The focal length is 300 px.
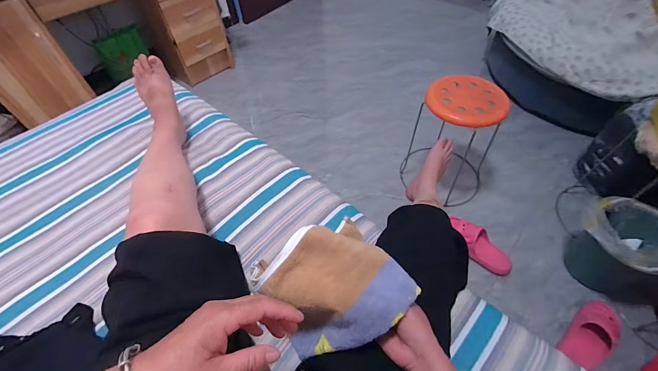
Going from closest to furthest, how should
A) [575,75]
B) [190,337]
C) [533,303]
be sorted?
[190,337] < [533,303] < [575,75]

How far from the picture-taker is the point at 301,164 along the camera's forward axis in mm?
1511

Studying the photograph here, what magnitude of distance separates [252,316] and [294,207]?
1.378ft

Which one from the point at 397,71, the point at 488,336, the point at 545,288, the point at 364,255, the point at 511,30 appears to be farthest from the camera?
the point at 397,71

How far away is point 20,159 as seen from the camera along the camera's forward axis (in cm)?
78.6

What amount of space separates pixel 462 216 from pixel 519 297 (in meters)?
0.437

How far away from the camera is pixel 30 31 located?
123.9cm

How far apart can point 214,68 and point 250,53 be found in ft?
1.509

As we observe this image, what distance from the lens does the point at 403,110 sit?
1.796 metres

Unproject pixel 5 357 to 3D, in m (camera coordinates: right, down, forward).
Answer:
(-0.458, 0.244, 0.430)

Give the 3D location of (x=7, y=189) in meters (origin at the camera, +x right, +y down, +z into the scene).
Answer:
(-0.774, 0.011, 0.732)

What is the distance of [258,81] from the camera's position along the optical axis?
2.015 metres

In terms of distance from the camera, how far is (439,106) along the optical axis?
3.595 ft

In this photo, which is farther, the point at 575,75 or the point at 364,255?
the point at 575,75

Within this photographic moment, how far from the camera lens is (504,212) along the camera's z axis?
1332 millimetres

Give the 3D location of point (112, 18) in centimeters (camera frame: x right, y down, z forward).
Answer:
(-132.1, -101.7, 185.4)

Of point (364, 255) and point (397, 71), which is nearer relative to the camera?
point (364, 255)

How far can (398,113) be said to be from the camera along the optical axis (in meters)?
1.773

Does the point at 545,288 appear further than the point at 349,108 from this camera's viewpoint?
No

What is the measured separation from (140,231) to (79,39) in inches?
79.32

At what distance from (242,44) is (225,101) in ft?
3.265

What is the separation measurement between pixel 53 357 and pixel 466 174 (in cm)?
151.7

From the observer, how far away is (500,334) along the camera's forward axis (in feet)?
1.713
